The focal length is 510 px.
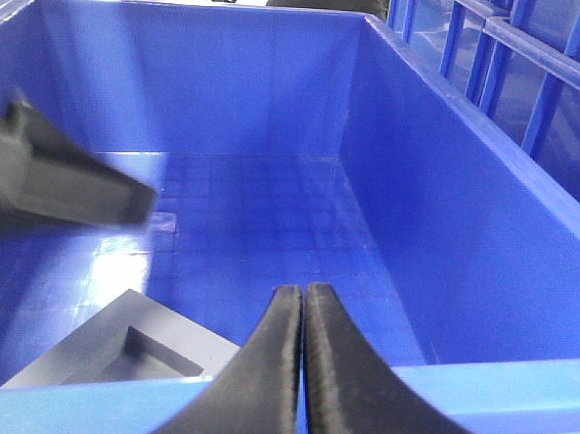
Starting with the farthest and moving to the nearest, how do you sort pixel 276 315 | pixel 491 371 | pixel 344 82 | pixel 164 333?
pixel 344 82 → pixel 164 333 → pixel 491 371 → pixel 276 315

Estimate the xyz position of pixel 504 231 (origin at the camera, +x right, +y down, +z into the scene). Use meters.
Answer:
(0.113, 0.007, 0.266)

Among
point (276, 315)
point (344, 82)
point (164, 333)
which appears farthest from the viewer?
point (344, 82)

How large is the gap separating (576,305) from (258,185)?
373 mm

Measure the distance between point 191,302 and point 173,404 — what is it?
0.862 feet

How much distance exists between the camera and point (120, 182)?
0.730ft

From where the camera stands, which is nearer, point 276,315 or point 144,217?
point 276,315

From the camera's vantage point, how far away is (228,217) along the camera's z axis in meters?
0.492

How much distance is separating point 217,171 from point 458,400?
1.488 ft

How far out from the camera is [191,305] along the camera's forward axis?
0.390 metres

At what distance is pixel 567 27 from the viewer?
18.20 inches

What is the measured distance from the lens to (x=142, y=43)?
513 millimetres

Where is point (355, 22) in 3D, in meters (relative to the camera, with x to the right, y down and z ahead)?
(0.069, -0.205, 0.527)

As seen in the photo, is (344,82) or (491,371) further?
(344,82)

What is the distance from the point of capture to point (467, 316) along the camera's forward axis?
0.993 ft

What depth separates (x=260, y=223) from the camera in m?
0.487

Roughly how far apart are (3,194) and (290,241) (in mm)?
299

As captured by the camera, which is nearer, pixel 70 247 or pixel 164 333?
pixel 164 333

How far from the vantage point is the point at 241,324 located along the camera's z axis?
1.239 feet

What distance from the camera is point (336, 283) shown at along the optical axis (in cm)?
42.1

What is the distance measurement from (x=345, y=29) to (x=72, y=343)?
41.1 centimetres

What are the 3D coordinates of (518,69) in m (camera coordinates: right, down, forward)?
(0.245, -0.159, 0.539)

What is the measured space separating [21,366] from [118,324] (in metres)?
0.115
